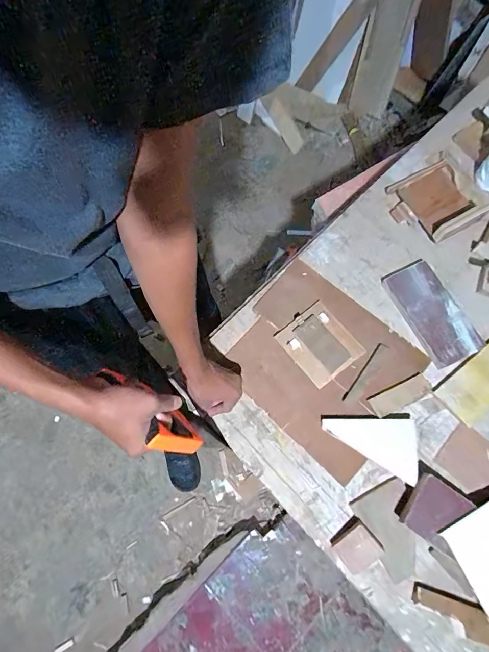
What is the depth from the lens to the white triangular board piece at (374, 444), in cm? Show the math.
Edges: (321, 417), (418, 480)
Real span parallel to the image plane: about 20.1 cm
Apparent span = sqrt((418 - 321)^2 + (480 - 417)^2) = 116 px
Focal length: about 350 px
Depth = focal length * real span / apparent span = 350 * 20.1 / 116 = 60.6 cm
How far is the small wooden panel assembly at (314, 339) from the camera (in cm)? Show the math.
Edges: (296, 316), (342, 371)
Real span parallel to the image plane: about 13.3 cm
Apparent span = sqrt((342 - 296)^2 + (371 - 316)^2) = 72 px
Depth = focal length * real span / apparent span = 350 * 13.3 / 72 = 64.7 cm
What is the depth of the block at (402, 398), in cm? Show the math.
Edges: (372, 410), (430, 383)
Real span parallel to the image plane: about 11.3 cm
Apparent span = sqrt((430 - 372)^2 + (410 - 383)^2) = 64 px
Depth = focal length * real span / apparent span = 350 * 11.3 / 64 = 61.8 cm
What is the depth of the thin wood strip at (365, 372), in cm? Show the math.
Edges: (383, 344), (344, 402)
Real span parallel to the image plane: about 12.8 cm
Apparent span = sqrt((383 - 344)^2 + (402 - 344)^2) = 70 px
Depth = focal length * real span / apparent span = 350 * 12.8 / 70 = 64.0 cm
